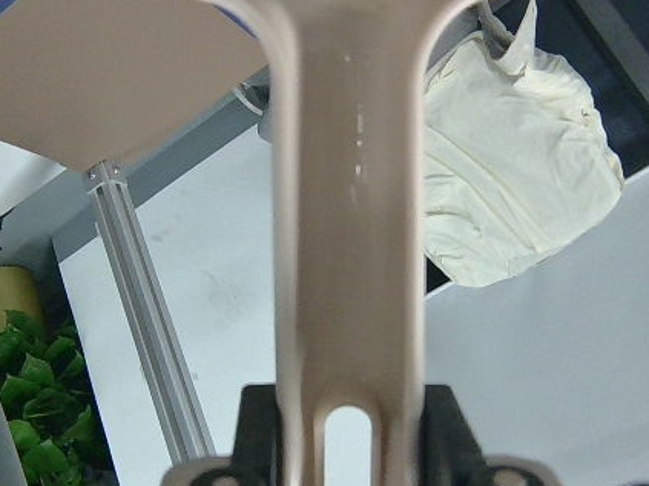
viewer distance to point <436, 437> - 13.3 centimetres
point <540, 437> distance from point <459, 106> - 75.7 centimetres
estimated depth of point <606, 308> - 159.9 centimetres
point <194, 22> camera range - 59.8 centimetres
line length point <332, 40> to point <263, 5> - 1.5 centimetres
